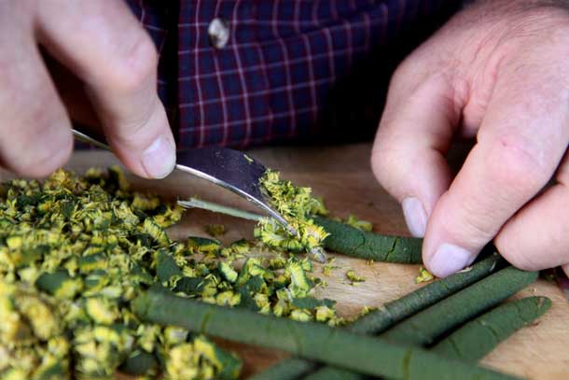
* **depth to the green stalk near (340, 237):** 341 millimeters
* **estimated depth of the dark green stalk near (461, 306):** 304 millimeters
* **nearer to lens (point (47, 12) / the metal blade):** point (47, 12)
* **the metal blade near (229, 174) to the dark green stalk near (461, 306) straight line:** 88 millimeters
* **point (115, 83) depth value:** 283 millimeters
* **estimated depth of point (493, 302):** 313 millimeters
